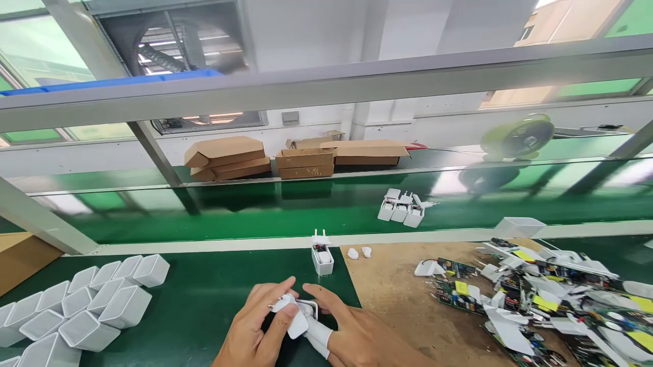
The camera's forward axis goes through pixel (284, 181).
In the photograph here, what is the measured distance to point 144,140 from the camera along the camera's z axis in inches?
26.59

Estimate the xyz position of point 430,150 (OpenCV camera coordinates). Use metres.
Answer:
(0.909, -0.255, 1.056)

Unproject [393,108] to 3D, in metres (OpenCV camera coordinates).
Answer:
(1.017, -0.900, 1.573)

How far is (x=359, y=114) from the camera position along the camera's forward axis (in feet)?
5.780

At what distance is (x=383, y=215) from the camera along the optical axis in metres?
0.486

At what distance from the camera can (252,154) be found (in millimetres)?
795

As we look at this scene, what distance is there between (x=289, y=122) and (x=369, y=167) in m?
1.474

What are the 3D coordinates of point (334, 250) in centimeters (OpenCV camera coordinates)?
(11.9, 21.6, 40.2)

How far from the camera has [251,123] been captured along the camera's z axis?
2.122 m

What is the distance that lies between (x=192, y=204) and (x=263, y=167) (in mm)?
505

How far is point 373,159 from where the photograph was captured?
858mm

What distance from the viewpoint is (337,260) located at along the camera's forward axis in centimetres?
37.5

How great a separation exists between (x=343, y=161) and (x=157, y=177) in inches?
51.61

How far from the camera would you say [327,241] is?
1.154 feet

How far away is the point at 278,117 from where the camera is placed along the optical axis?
6.496 feet
